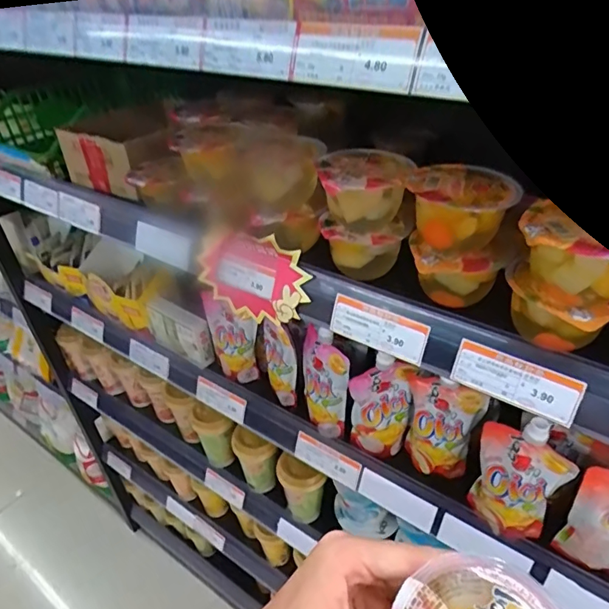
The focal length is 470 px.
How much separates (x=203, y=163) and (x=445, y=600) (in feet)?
1.480

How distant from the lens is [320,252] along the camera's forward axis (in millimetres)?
525

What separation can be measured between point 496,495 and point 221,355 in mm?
394

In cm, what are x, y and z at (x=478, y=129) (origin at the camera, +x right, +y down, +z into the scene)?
(23.1, -23.3, 63.1)

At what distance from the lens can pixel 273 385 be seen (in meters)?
0.659

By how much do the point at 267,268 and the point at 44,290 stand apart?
0.611 meters

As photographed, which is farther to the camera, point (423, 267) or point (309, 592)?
point (423, 267)

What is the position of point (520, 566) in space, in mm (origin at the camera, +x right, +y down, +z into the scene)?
(225, 272, 494)

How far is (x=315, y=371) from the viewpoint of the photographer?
589 mm

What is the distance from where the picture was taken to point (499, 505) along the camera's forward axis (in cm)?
49.3

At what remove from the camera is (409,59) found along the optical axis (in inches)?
11.80

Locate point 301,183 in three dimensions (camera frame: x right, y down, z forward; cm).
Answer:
(-0.3, -11.7, 45.8)

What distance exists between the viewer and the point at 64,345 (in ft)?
3.294

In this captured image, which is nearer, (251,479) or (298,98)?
(298,98)

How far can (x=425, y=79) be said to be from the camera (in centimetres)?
29.7

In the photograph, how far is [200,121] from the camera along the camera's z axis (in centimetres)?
57.3

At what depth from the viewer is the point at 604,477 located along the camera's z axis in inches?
16.57

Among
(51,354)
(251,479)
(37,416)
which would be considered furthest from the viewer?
(37,416)

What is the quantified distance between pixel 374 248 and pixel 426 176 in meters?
0.077

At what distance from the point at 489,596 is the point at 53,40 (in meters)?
0.595

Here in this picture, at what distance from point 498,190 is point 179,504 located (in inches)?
40.65

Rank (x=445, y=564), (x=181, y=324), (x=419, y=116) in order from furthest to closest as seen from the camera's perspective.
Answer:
(x=181, y=324)
(x=419, y=116)
(x=445, y=564)
